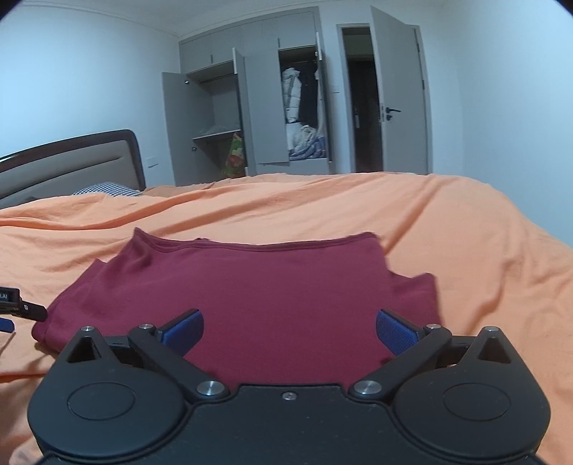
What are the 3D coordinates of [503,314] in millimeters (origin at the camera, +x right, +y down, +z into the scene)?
(216, 71, 196)

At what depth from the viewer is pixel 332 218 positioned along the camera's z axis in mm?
471

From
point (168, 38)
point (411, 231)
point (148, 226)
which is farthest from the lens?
point (168, 38)

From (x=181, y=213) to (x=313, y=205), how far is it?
31.9 centimetres

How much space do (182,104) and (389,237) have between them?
327.8 centimetres

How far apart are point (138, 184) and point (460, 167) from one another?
325.2 centimetres

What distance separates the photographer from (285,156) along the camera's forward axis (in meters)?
2.838

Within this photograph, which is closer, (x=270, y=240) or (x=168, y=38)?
(x=270, y=240)

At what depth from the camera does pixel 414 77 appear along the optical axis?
207.4 cm

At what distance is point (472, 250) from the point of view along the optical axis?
1.002 feet

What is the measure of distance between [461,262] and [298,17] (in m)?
3.158

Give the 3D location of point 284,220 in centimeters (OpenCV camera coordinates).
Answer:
(-0.9, -4.4, 48.4)

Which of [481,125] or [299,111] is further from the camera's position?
[299,111]

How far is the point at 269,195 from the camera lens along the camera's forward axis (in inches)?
23.42

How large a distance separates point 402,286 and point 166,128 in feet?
10.096

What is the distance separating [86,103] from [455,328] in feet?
8.537

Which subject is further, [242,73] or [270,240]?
[242,73]

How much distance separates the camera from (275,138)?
2.782 meters

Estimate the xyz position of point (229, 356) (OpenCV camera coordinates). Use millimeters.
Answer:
(-48, 88, 193)

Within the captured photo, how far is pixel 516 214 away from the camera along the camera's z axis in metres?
0.369

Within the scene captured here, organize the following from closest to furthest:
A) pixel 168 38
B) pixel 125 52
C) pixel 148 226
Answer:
pixel 148 226 < pixel 125 52 < pixel 168 38

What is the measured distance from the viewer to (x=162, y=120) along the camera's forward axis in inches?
98.34

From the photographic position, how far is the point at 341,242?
1.094 feet
